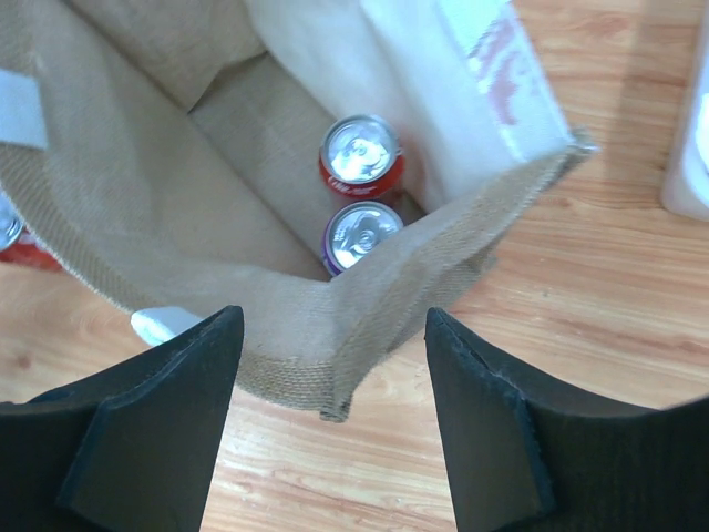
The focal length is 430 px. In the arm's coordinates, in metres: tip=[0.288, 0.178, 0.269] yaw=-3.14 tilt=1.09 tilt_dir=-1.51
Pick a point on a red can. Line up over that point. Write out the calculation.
Red can: pixel (359, 155)
Spot straight below the gripper: (346, 327)
Error right in the image: about -0.003 m
Error up in the image: about 0.129 m
Image right, in the arm's axes = (cos(yaw), sin(yaw)) = (cos(-3.14), sin(-3.14)) = (-1.000, -0.002)
Image up, in the arm's axes = (-sin(yaw), cos(yaw)) = (0.002, -1.000)
Move = error right * image right + error up * image up = -0.003 * (-1.000, -0.002) + 0.129 * (0.002, -1.000) = (0.003, -0.129) m
Target = tip + move = (0.288, 0.178) + (0.003, -0.129) = (0.291, 0.049) m
Distance to move = sqrt(0.003^2 + (-0.129)^2) = 0.129 m
Lined up before the move (within 0.02 m)? 0.129 >= 0.02, so no
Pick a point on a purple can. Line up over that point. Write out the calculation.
Purple can: pixel (359, 233)
Spot straight below the gripper: (346, 327)
Error right in the image: about -0.003 m
Error up in the image: about 0.071 m
Image right, in the arm's axes = (cos(yaw), sin(yaw)) = (cos(-3.14), sin(-3.14)) = (-1.000, -0.002)
Image up, in the arm's axes = (-sin(yaw), cos(yaw)) = (0.002, -1.000)
Move = error right * image right + error up * image up = -0.003 * (-1.000, -0.002) + 0.071 * (0.002, -1.000) = (0.003, -0.071) m
Target = tip + move = (0.288, 0.178) + (0.003, -0.071) = (0.291, 0.107) m
Distance to move = sqrt(0.003^2 + (-0.071)^2) = 0.071 m
Lined up before the move (within 0.02 m)? 0.071 >= 0.02, so no
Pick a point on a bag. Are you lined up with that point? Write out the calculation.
Bag: pixel (166, 188)
Spot straight below the gripper: (346, 327)
Error right in the image: about -0.164 m
Error up in the image: about 0.121 m
Image right, in the arm's axes = (cos(yaw), sin(yaw)) = (cos(-3.14), sin(-3.14)) = (-1.000, -0.002)
Image up, in the arm's axes = (-sin(yaw), cos(yaw)) = (0.002, -1.000)
Move = error right * image right + error up * image up = -0.164 * (-1.000, -0.002) + 0.121 * (0.002, -1.000) = (0.164, -0.121) m
Target = tip + move = (0.288, 0.178) + (0.164, -0.121) = (0.452, 0.057) m
Distance to move = sqrt(0.164^2 + (-0.121)^2) = 0.204 m
Lined up (within 0.02 m)? 0.204 >= 0.02, so no
